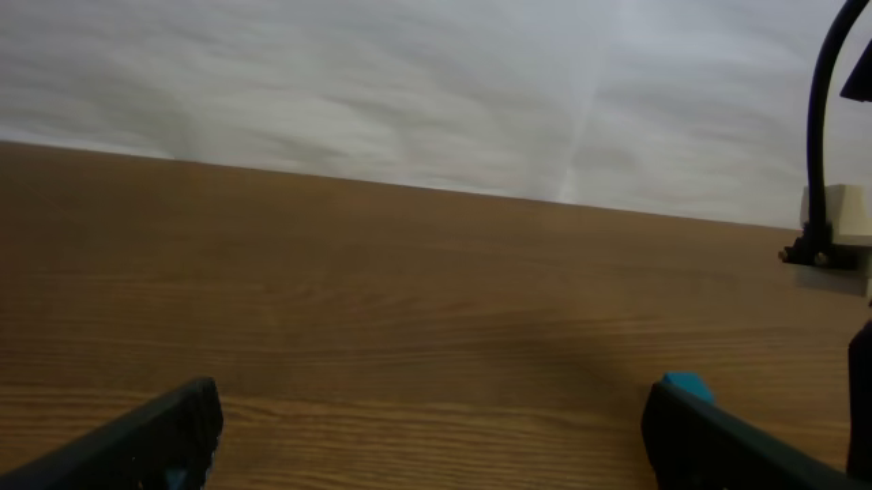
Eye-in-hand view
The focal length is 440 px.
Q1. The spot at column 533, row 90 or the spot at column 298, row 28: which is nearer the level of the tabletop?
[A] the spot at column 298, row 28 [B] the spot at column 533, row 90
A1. [B] the spot at column 533, row 90

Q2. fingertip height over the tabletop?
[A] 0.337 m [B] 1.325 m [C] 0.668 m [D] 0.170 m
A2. [D] 0.170 m

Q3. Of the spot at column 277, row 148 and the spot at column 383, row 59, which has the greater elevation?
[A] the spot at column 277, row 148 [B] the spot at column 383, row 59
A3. [B] the spot at column 383, row 59

